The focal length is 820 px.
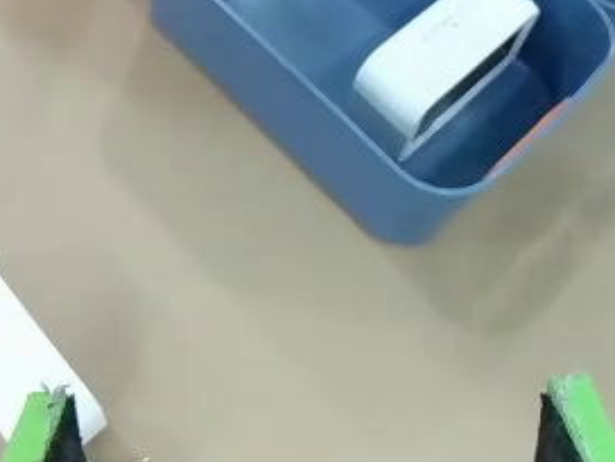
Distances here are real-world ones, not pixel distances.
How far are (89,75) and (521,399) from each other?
351 millimetres

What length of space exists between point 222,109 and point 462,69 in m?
0.161

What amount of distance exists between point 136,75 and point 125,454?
248 mm

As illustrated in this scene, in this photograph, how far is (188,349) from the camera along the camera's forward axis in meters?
0.473

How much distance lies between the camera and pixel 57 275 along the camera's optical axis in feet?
1.561

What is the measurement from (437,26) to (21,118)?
273 millimetres

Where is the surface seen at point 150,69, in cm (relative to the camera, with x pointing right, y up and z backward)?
(-10.7, 10.9, -54.0)

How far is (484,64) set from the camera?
0.507 m

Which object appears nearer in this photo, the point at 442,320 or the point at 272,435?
the point at 272,435

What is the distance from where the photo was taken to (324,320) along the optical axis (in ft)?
1.616

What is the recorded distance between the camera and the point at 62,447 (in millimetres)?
132

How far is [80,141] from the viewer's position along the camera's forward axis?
0.512 m

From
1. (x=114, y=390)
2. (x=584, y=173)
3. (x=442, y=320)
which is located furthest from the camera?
(x=584, y=173)

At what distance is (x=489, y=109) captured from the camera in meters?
0.562

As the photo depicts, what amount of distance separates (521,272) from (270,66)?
0.212m

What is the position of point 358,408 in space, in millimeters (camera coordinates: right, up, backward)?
(30, -105, -475)

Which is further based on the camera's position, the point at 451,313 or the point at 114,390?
the point at 451,313

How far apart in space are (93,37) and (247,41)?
5.54 inches

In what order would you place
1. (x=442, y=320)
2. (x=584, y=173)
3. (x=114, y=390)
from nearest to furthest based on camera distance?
(x=114, y=390) → (x=442, y=320) → (x=584, y=173)

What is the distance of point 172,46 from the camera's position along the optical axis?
54.8 centimetres

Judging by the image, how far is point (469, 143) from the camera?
21.60 inches

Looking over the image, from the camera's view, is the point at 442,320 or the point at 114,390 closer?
the point at 114,390

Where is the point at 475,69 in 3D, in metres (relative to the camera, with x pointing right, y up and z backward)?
(0.104, 0.099, -0.489)
